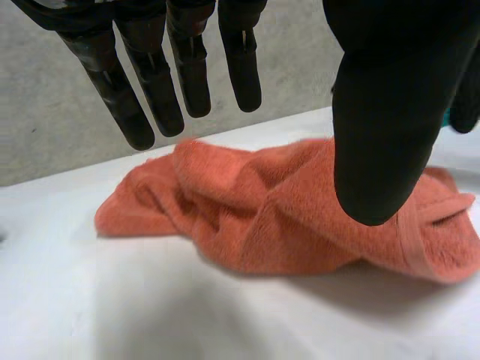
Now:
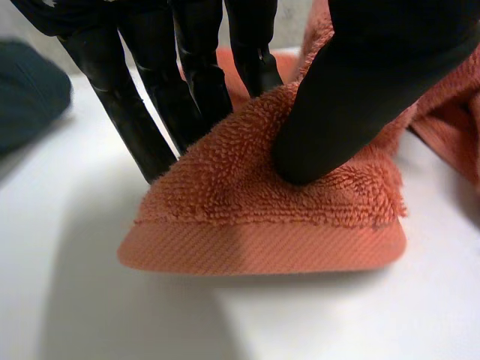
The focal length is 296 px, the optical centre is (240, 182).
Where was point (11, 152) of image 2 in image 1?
out of view
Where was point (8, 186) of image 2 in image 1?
out of view
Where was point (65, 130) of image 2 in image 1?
out of view
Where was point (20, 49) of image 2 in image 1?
out of view
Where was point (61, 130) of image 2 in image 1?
out of view
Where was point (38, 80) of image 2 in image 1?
out of view
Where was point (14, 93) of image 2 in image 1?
out of view
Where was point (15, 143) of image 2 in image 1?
out of view
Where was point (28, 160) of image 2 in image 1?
out of view
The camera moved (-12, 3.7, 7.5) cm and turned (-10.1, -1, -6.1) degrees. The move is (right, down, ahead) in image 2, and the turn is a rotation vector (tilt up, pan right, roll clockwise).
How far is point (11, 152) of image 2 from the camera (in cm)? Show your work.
Match in image 1: out of view, so can't triangulate
Depth ≈ 21.1 cm
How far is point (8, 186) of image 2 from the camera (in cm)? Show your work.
Match in image 1: out of view, so can't triangulate
Depth ≈ 18.4 cm
